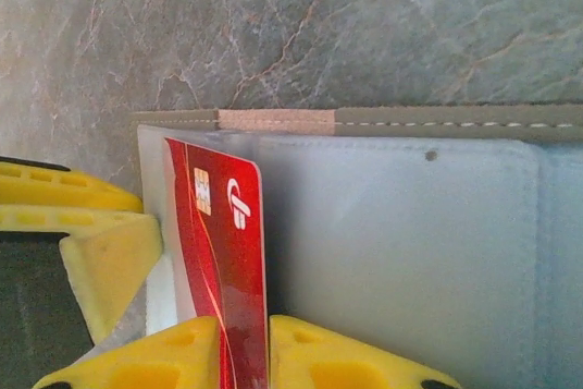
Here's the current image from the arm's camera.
What's the horizontal direction, as seen in this image, that the card holder seen at (434, 118) should be moved to line up with the gripper?
A: right
B: left
B
Pick the red credit card seen at (228, 245) as your reference: is the card holder seen at (434, 118) to the left or to the right in the frame?
A: right
B: left
A
From the card holder seen at (434, 118), is the red credit card seen at (228, 245) down or up in the frame?
A: down
B: up
A
